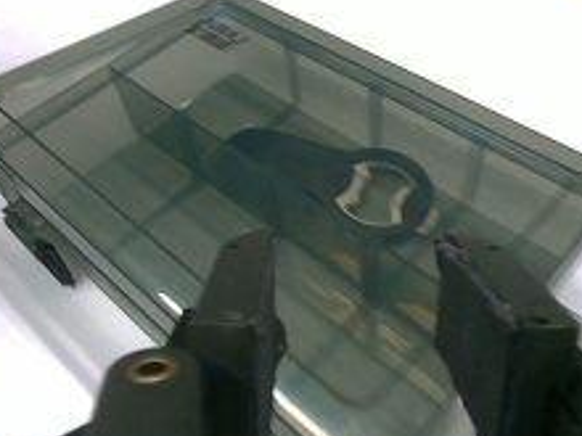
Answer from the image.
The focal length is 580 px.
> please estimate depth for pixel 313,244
The camera is 22.4 centimetres from pixel 313,244.
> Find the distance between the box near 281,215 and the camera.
It's 23.2 centimetres away.
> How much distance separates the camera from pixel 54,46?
Maybe 33.7 centimetres.
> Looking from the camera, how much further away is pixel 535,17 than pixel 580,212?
11.8 centimetres.
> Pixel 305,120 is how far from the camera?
Roughly 27.5 centimetres.
